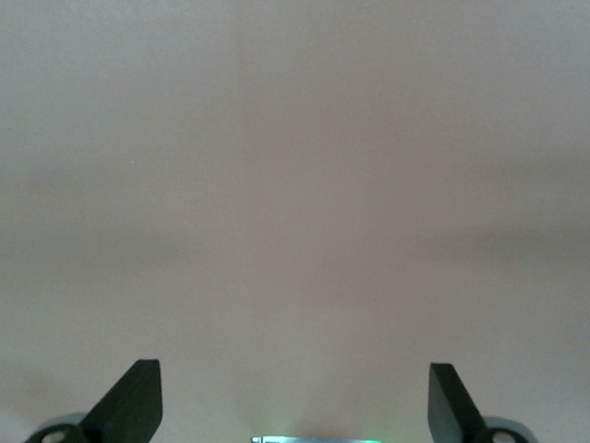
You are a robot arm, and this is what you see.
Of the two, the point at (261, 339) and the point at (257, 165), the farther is the point at (261, 339).
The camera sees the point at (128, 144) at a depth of 55.7 cm.
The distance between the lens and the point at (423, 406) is 63.7 cm.
